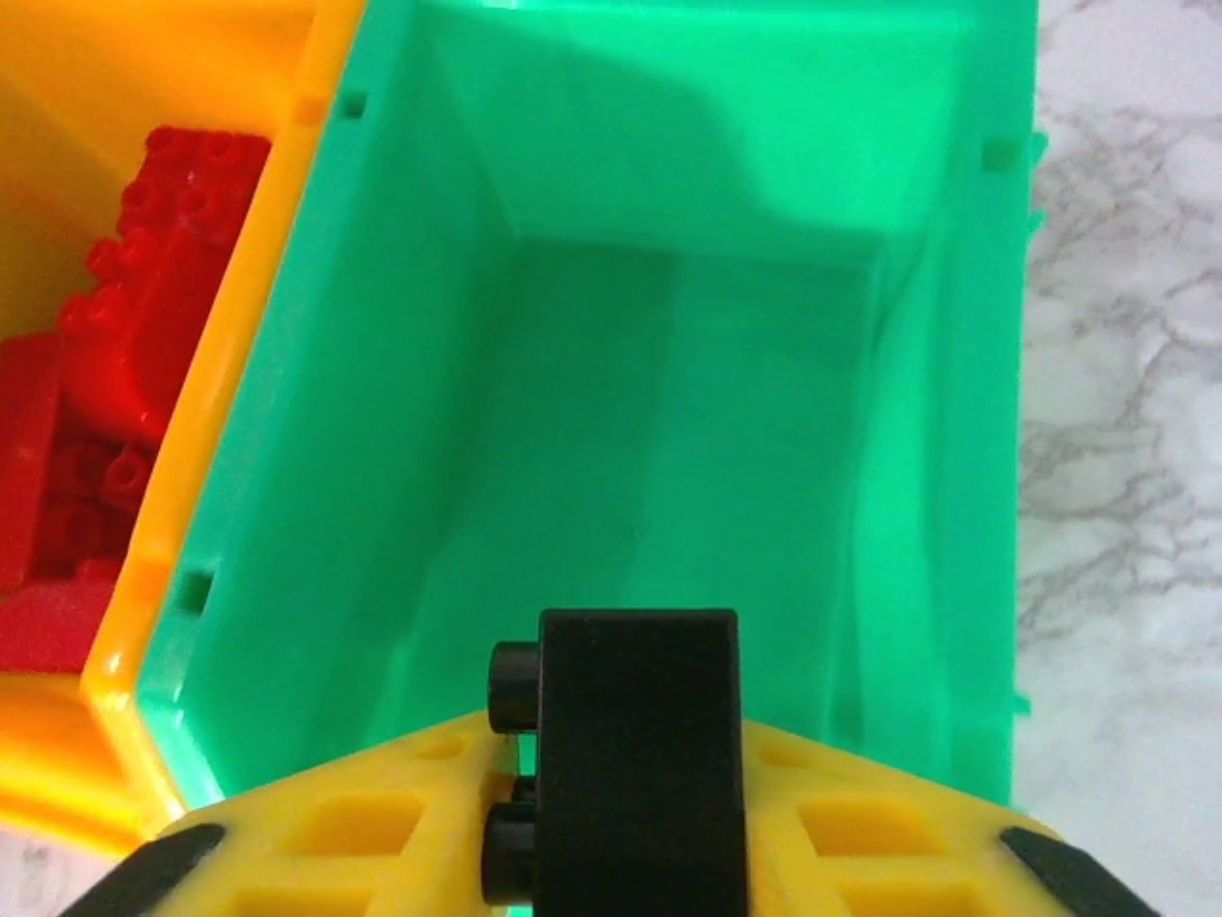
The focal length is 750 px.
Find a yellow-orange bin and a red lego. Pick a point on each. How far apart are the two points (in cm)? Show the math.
Yellow-orange bin: pixel (96, 75), depth ≈ 17.9 cm
Red lego: pixel (134, 333), depth ≈ 16.8 cm
Gap across the image ≈ 6.6 cm
Depth gap = 17.9 - 16.8 = 1.1 cm
Total distance = sqrt(gap across the image^2 + depth gap^2) = sqrt(6.6^2 + 1.1^2) = 6.7 cm
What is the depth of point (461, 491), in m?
0.192
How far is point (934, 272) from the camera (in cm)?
13.0
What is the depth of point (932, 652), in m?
0.102
